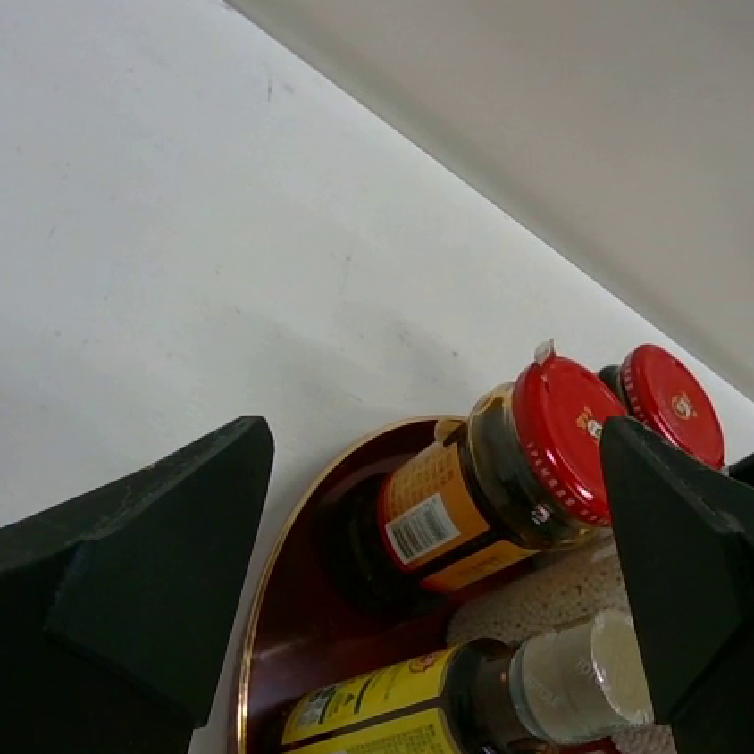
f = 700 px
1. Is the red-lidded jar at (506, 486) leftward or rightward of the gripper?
right
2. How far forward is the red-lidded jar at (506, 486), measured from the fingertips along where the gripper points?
approximately 3.6cm
